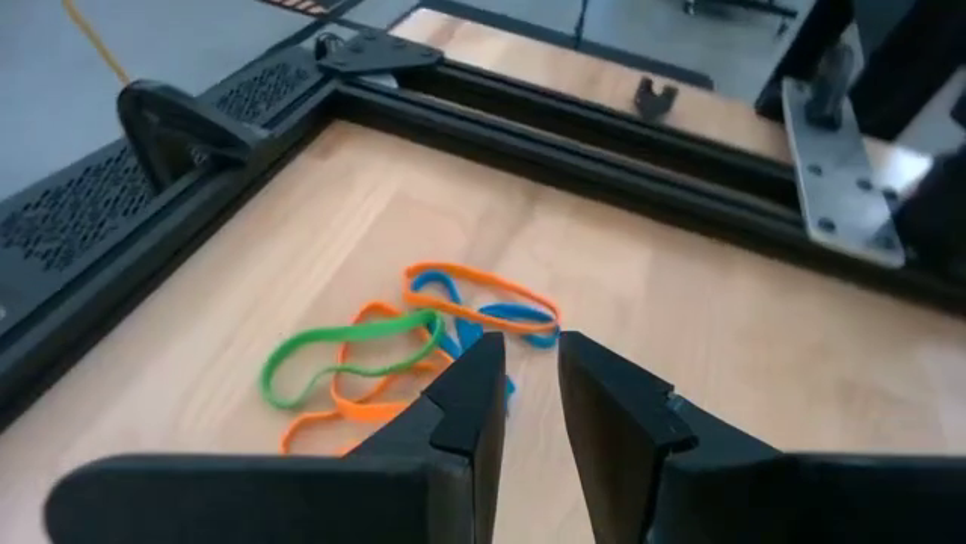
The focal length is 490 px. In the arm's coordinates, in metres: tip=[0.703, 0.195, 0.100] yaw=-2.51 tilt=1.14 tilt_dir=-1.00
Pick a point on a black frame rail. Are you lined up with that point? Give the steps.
Black frame rail: pixel (118, 231)
Going straight down, the gripper lands at: (485, 506)
Gap right in the image ≈ -0.159 m
Gap up in the image ≈ 0.093 m
Image right, in the arm's axes = (cos(yaw), sin(yaw)) = (cos(-2.51), sin(-2.51)) = (-0.807, -0.590)
Image up, in the arm's axes = (-sin(yaw), cos(yaw)) = (0.590, -0.807)
Move = gap right × image right + gap up × image up = -0.159 × (-0.807, -0.590) + 0.093 × (0.590, -0.807) = (0.183, 0.019) m
Goal = tip + move = (0.703, 0.195) + (0.183, 0.019) = (0.886, 0.214) m
Length of the move = √(0.183² + 0.019²) = 0.184 m
Lined up (within 0.02 m)? 0.184 ≥ 0.02, so no
